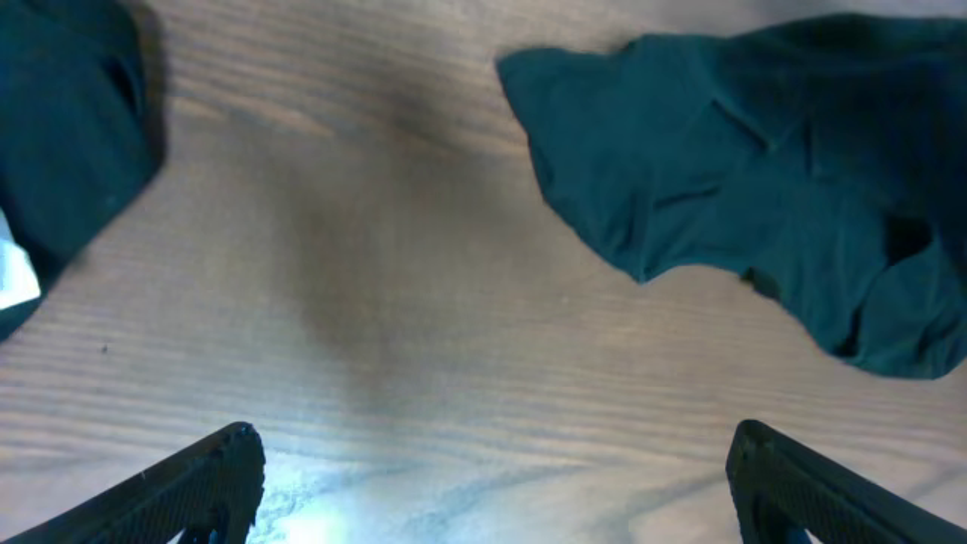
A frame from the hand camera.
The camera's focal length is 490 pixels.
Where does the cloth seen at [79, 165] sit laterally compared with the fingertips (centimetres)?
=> 19 cm to the left.
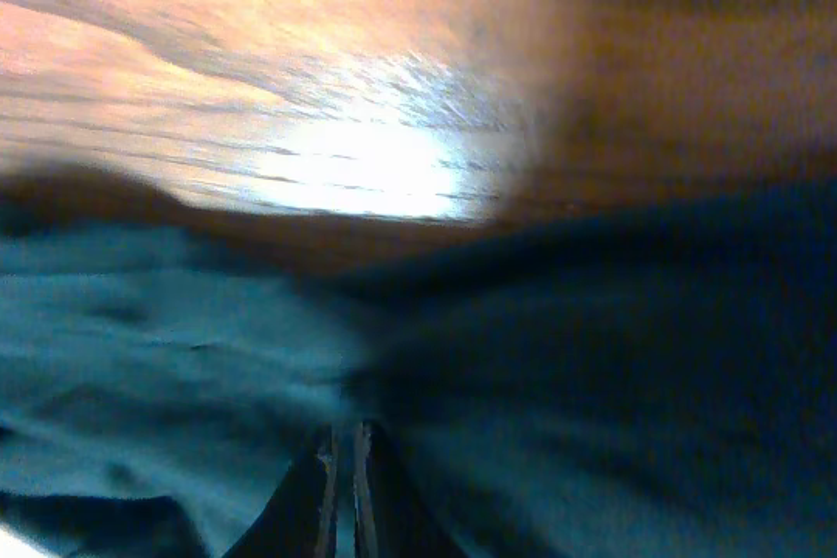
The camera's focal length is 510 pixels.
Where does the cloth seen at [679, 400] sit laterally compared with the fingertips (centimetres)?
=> 6 cm to the right.
